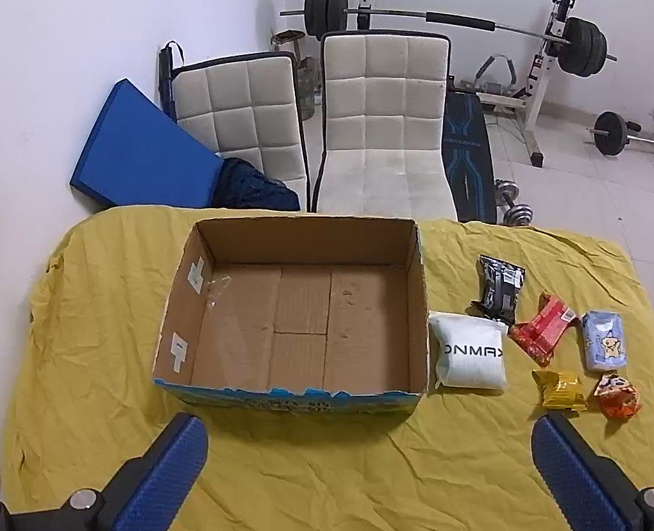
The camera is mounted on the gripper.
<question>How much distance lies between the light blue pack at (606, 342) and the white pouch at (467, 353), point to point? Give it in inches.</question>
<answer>9.9in.</answer>
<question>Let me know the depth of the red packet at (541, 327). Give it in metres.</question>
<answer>0.531m.</answer>
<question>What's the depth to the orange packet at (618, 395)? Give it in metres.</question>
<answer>0.435m.</answer>
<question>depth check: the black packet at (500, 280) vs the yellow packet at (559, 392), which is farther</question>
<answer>The black packet.</answer>
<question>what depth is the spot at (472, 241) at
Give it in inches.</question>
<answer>26.0in.</answer>
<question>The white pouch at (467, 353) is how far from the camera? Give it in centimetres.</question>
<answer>49.7cm.</answer>
